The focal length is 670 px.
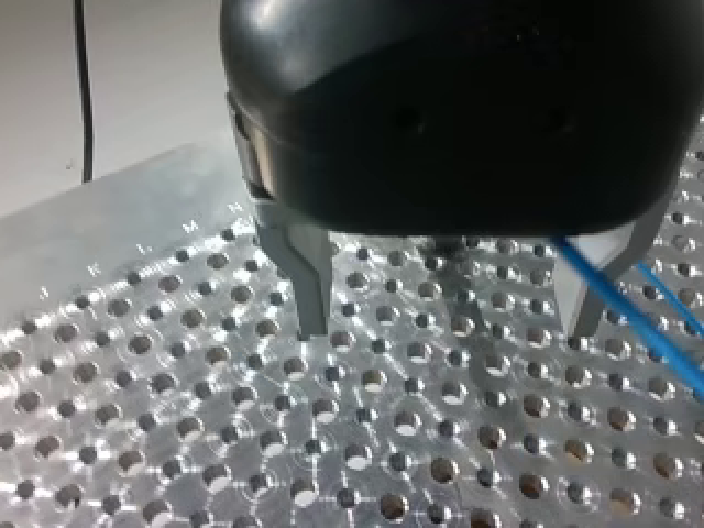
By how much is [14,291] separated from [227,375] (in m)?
0.094

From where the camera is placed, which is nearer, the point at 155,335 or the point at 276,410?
the point at 276,410

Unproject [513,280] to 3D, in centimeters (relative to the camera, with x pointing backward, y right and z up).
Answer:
(-25.9, 6.4, -0.6)

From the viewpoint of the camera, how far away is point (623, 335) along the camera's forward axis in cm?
24.1

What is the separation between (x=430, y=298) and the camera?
25.6 centimetres

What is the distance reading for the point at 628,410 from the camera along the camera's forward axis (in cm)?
22.2

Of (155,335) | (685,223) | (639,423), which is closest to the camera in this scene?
(639,423)

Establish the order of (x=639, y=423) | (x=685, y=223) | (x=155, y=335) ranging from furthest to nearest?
1. (x=685, y=223)
2. (x=155, y=335)
3. (x=639, y=423)

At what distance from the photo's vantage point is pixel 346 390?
0.232m

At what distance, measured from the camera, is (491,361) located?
0.237m

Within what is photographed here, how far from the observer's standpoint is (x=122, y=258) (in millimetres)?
275

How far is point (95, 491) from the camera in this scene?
0.214 metres

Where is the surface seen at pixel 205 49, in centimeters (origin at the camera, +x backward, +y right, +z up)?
(-38.2, -8.1, 11.9)

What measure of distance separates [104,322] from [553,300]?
0.169 meters

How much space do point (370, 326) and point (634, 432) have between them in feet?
0.324

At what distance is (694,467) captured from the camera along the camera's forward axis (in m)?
0.208

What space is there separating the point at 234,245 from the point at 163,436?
0.277 feet

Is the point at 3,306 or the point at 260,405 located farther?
the point at 3,306

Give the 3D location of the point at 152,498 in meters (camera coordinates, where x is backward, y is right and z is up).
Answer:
(-0.212, -0.062, -0.073)

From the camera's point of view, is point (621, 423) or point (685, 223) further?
point (685, 223)

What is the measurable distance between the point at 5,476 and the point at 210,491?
0.066m

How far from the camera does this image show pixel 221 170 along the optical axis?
30.6cm
